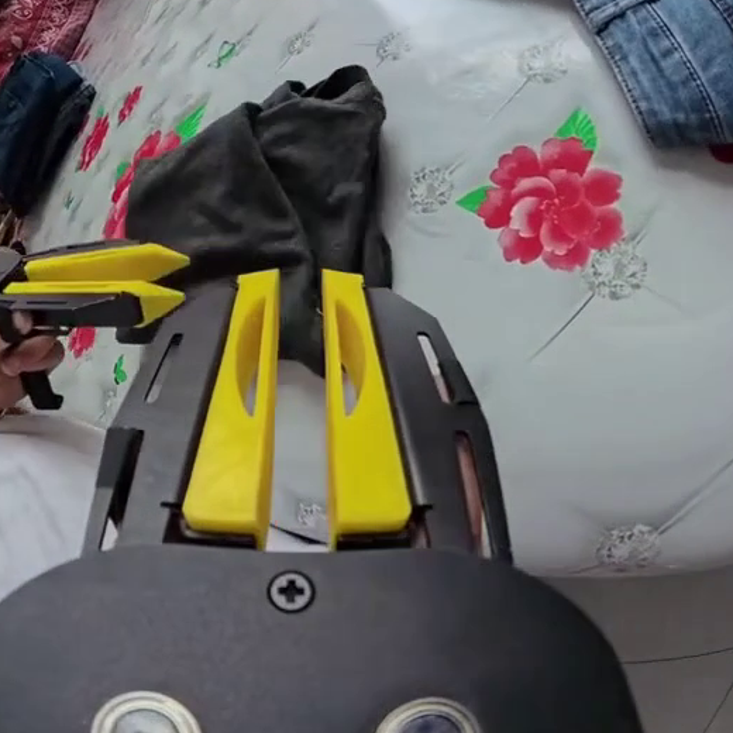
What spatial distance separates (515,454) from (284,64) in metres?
0.379

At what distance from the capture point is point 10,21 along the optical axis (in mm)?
715

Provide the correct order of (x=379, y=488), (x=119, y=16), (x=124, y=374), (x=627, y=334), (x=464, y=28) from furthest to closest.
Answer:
(x=119, y=16), (x=124, y=374), (x=464, y=28), (x=627, y=334), (x=379, y=488)

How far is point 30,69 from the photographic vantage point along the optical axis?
1.753 ft

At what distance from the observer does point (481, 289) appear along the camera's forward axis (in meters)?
0.215

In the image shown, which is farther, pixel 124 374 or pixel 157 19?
pixel 157 19

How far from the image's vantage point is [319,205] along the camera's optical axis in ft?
0.804

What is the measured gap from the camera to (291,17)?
307 millimetres

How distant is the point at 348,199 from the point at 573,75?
166 millimetres

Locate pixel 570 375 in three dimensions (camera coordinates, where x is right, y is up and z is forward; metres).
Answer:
(0.102, -0.008, 0.190)

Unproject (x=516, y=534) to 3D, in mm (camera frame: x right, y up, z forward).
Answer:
(80, -88, 197)

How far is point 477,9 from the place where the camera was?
213mm

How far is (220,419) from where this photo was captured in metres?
0.076

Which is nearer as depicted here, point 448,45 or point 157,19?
point 448,45

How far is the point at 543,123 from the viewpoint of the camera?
7.81 inches

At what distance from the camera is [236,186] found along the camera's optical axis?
0.807 feet

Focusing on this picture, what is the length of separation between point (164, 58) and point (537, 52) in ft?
1.981

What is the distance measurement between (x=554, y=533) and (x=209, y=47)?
24.41 inches

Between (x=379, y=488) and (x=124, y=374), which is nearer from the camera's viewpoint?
(x=379, y=488)

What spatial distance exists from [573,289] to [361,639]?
7.58 inches

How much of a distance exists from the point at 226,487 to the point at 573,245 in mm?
201

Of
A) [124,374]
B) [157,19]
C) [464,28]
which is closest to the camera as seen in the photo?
[464,28]

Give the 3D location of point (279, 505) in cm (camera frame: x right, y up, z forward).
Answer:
(-5.9, -10.2, 27.9)
